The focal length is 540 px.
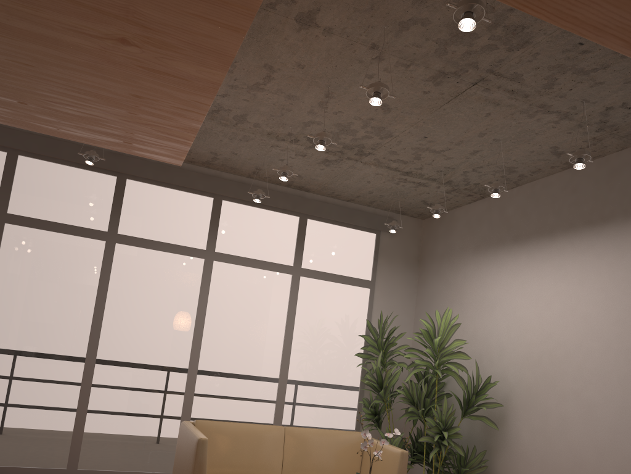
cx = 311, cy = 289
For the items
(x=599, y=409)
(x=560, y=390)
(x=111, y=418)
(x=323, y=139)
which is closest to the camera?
(x=323, y=139)

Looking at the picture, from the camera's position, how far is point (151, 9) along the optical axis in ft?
6.42

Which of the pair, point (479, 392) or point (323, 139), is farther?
point (479, 392)

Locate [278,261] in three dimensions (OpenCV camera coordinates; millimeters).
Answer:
(-382, -319, 6230)

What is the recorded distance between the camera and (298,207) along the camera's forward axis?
6325 mm

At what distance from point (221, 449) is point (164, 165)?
3035 mm

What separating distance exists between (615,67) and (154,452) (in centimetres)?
512

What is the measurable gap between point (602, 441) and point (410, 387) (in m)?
1.65

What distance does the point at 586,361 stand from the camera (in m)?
4.35

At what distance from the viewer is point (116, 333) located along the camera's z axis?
5535mm

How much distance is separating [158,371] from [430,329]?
2.81m

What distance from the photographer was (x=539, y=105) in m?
3.82

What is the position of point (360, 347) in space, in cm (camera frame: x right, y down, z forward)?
(59, 69, 653)

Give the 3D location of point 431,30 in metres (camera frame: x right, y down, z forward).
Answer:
(0.69, -1.49, 3.13)

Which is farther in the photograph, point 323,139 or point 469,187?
point 469,187

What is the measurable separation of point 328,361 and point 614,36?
4755 millimetres

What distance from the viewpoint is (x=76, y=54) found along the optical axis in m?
2.34

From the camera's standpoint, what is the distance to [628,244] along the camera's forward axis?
13.6 ft

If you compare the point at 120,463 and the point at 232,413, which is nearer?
the point at 120,463

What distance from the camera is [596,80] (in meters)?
3.43

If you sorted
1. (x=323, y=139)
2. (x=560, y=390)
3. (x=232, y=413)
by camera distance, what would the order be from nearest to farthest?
1. (x=323, y=139)
2. (x=560, y=390)
3. (x=232, y=413)

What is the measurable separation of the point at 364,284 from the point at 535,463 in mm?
2794

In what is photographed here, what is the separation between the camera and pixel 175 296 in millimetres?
5780
